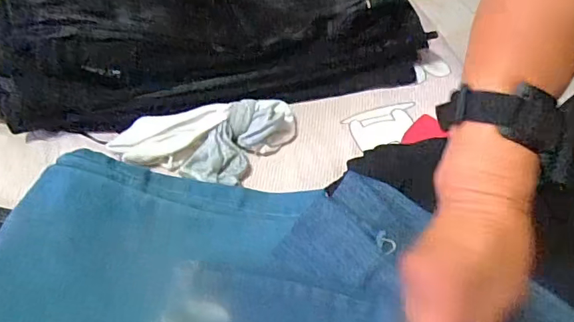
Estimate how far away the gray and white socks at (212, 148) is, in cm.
54.2
